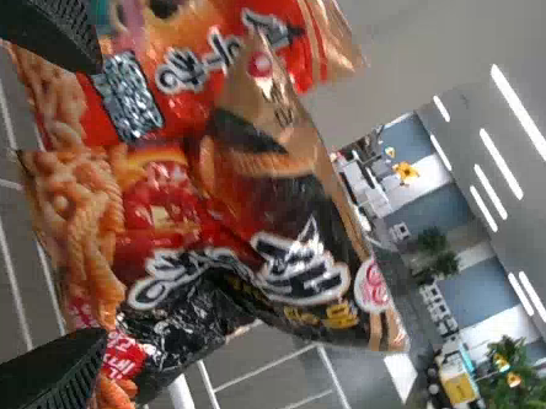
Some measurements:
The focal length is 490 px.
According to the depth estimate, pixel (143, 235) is twenty-four centimetres from the camera.
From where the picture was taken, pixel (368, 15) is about one hundred thirty-nine centimetres away.
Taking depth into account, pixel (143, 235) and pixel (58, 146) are eleven centimetres apart.
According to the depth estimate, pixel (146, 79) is thirty centimetres from the camera.
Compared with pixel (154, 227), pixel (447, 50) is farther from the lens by one hundred forty-two centimetres.
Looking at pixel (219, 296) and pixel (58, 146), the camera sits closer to pixel (219, 296).
